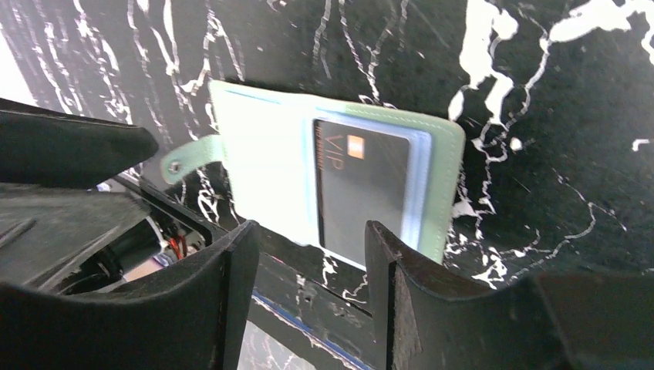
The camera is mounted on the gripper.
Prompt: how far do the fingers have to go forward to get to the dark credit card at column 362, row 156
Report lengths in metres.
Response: about 0.03 meters

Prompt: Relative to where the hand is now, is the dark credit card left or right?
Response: right

